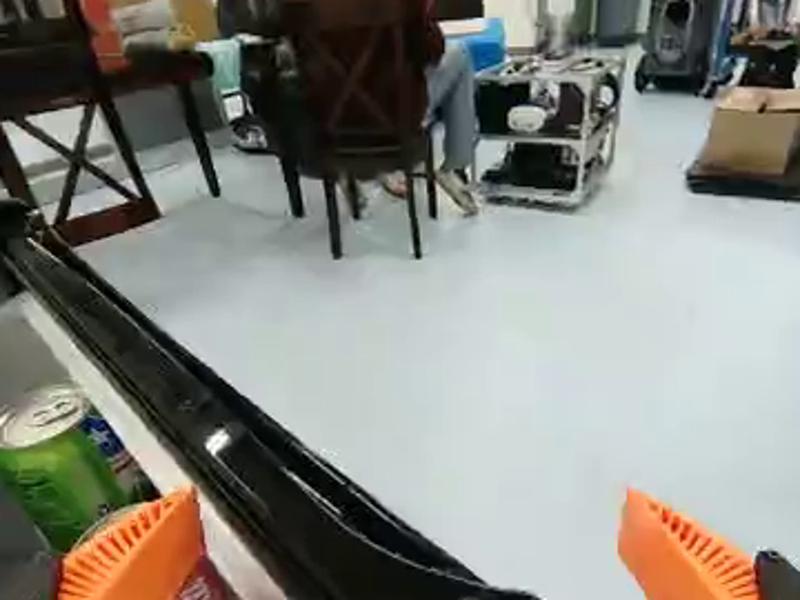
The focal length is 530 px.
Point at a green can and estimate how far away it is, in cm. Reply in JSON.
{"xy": [47, 461], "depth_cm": 27.4}
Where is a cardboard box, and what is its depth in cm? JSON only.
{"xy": [758, 125], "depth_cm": 241.2}
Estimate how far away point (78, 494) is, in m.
0.284
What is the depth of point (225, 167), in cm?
351.1
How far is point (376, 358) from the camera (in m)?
1.624
